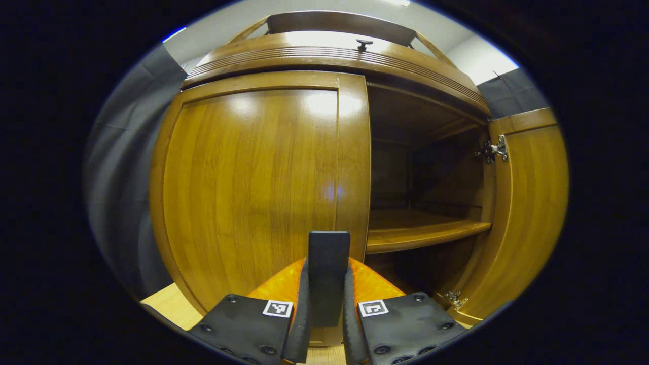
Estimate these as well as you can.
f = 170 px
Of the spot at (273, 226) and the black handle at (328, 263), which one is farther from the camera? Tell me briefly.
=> The more distant is the spot at (273, 226).
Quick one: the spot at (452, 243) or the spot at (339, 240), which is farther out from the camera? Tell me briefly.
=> The more distant is the spot at (452, 243).
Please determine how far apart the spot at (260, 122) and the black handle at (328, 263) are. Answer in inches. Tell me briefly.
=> Close to 6.2 inches.
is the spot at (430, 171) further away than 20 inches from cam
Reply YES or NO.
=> NO
